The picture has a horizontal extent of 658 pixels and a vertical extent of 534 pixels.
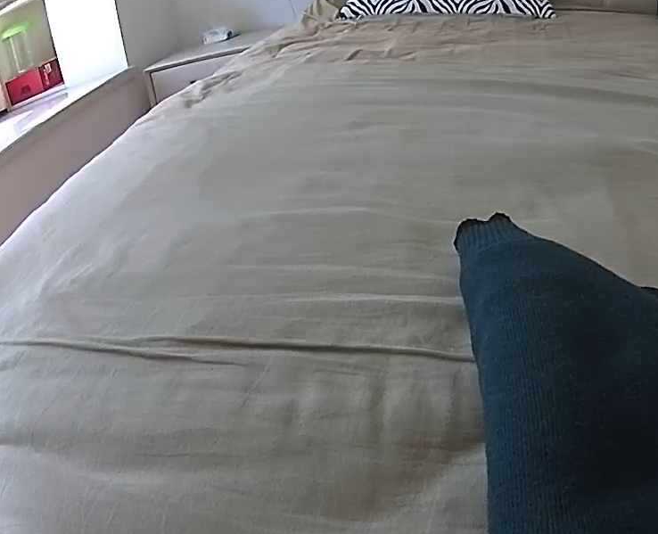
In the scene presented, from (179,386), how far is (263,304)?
75 millimetres

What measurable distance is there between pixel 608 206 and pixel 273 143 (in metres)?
0.36

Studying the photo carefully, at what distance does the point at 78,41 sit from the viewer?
1.88m

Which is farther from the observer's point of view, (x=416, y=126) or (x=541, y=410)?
(x=416, y=126)

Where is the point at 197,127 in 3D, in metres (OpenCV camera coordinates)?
(-0.185, -0.198, 0.733)

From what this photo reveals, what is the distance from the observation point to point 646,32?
1.25m

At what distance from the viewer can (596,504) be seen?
147 millimetres

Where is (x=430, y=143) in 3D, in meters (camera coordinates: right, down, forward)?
(0.095, -0.127, 0.540)

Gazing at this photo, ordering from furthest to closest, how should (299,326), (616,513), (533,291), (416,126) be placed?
(416,126), (299,326), (533,291), (616,513)

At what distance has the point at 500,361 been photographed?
0.695 feet

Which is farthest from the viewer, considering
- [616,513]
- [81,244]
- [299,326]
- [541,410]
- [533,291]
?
[81,244]

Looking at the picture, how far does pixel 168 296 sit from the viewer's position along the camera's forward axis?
37.6cm

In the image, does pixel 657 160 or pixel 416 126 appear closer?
pixel 657 160

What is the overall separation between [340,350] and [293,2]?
203.2 cm

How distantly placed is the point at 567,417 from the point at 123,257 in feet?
1.25

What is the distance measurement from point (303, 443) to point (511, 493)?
11.1cm

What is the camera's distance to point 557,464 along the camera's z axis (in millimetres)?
162

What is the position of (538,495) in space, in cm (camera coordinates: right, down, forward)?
(6.7, 7.3, 15.7)

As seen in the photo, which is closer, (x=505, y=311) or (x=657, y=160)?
(x=505, y=311)

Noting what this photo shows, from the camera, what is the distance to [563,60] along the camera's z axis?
2.873ft

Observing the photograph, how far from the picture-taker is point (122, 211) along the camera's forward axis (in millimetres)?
532

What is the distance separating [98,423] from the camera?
28.5 cm

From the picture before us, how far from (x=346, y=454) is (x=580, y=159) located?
381mm
